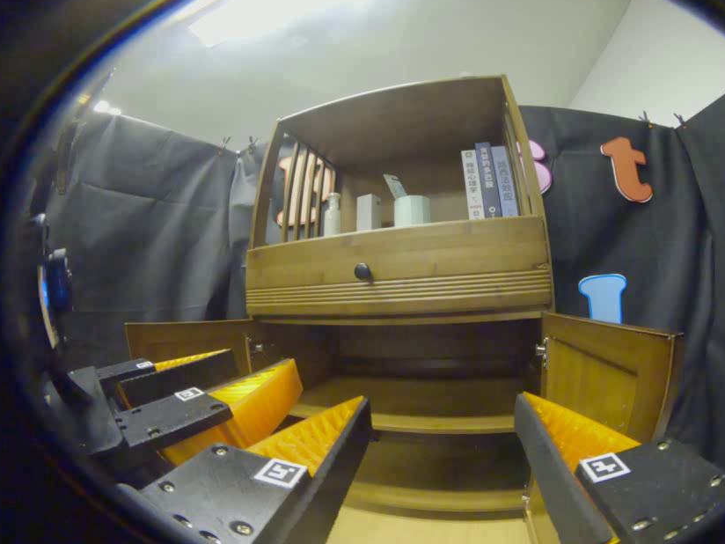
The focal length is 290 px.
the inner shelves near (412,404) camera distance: 49.7 cm
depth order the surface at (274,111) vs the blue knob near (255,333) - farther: Not in this picture
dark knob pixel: (362,271)
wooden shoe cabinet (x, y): (399,268)
